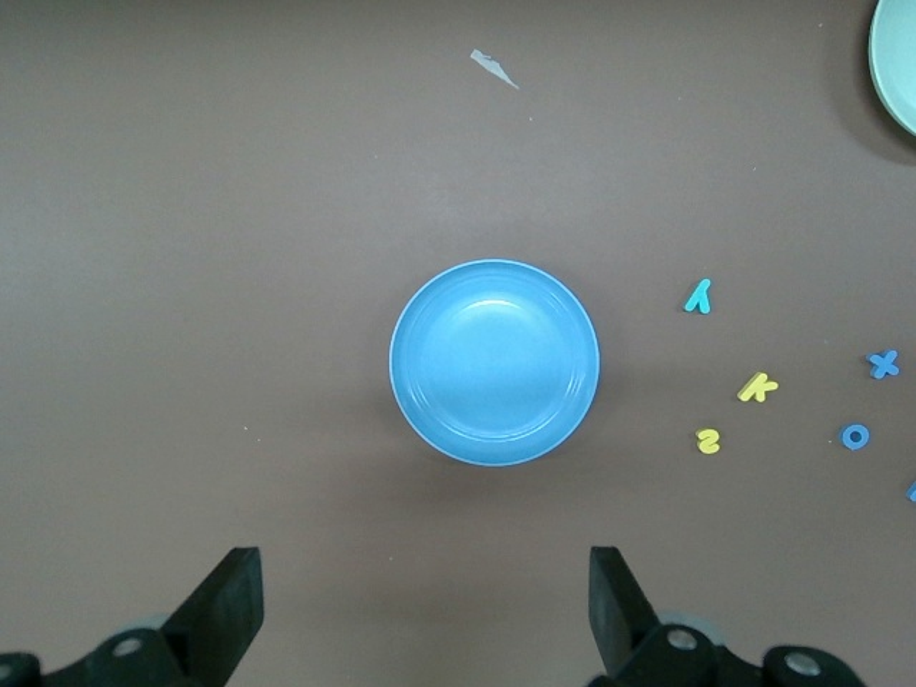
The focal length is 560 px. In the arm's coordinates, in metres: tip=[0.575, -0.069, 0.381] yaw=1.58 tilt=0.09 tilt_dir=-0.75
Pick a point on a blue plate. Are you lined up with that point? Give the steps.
Blue plate: at (494, 368)
Spot straight below the gripper: (477, 352)
Gap right in the image ~ 0.017 m
Gap up in the image ~ -0.016 m
Image right, in the arm's axes = (cos(yaw), sin(yaw)) = (cos(1.58), sin(1.58)) = (-0.009, 1.000)
Image up, in the arm's axes = (-sin(yaw), cos(yaw)) = (-1.000, -0.009)
Move = gap right * image right + gap up * image up = 0.017 * (-0.009, 1.000) + (-0.016) * (-1.000, -0.009) = (0.016, 0.017) m
New position = tip + move = (0.575, -0.069) + (0.016, 0.017) = (0.591, -0.052) m
Distance to move = sqrt(0.016**2 + 0.017**2) = 0.023 m
Lined up (within 0.02 m)? 0.023 >= 0.02, so no
